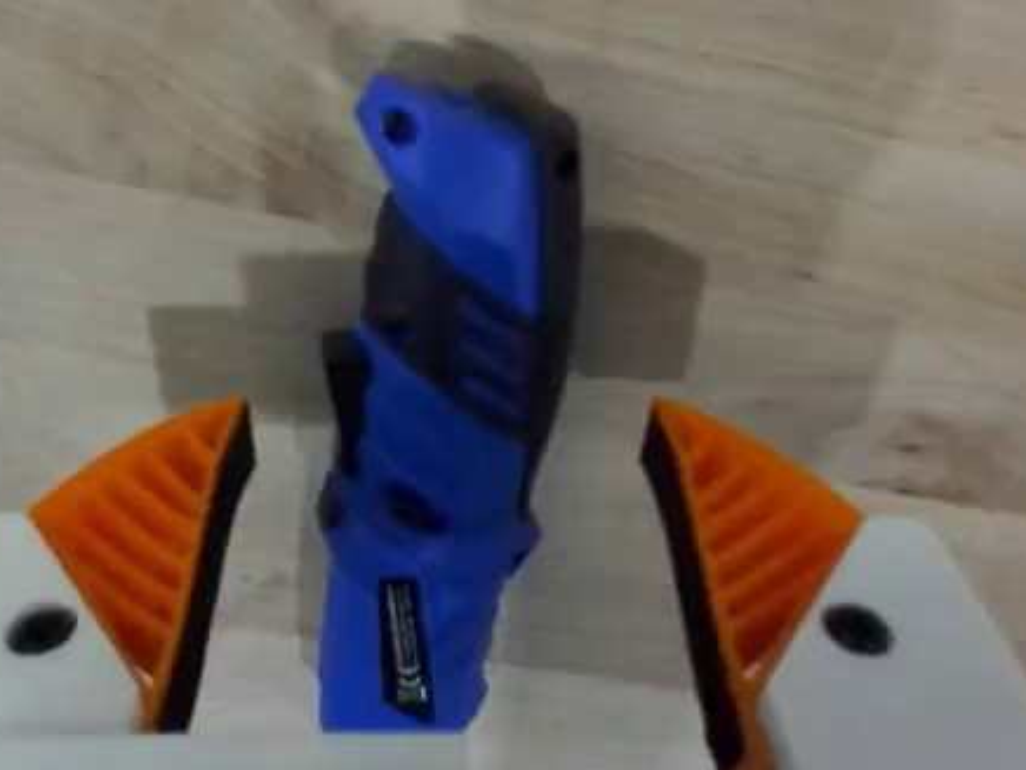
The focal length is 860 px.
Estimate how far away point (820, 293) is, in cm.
22.3
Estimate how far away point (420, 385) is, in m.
0.193
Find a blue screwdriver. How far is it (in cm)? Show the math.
Position in the image: (452, 354)
Opposite edges: (327, 376), (556, 407)
Size in the image = √((556 − 327)² + (407 − 376)²) = 231 px
Actual size ≈ 5.4 cm
Distance from the camera = focal length × actual size ÷ size in the image = 860 × 5.4 ÷ 231 = 20.1 cm
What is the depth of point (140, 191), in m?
0.209
